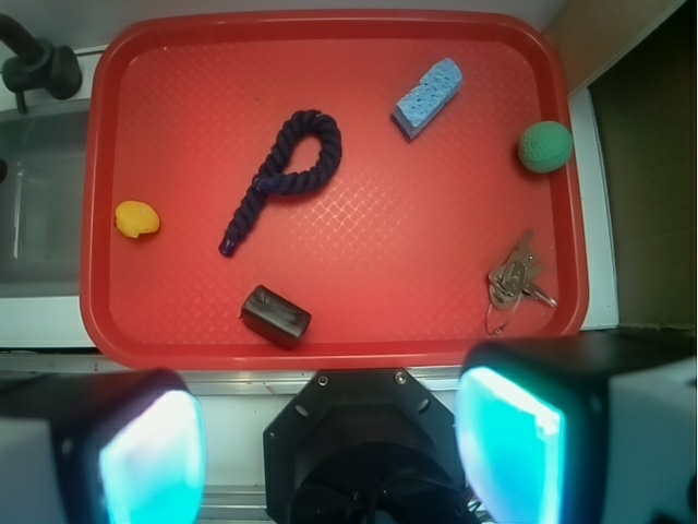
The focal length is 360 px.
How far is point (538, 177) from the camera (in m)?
0.301
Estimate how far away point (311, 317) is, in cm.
29.0
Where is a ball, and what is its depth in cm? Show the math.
Location: (544, 147)
Edges: (518, 147), (572, 147)
Apparent span = 572 - 518 = 54 px
True span ≈ 4.0 cm
Distance from the camera = focal length * true span / apparent span = 360 * 4.0 / 54 = 26.7 cm
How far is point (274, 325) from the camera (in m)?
0.256
